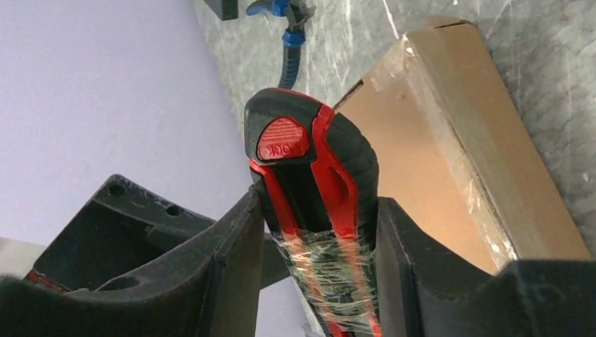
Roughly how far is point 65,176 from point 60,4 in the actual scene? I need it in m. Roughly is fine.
~0.30 m
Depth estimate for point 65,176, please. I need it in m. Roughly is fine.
~0.73 m
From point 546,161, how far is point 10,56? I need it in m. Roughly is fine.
~0.79 m
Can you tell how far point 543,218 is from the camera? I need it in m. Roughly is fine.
~0.25 m
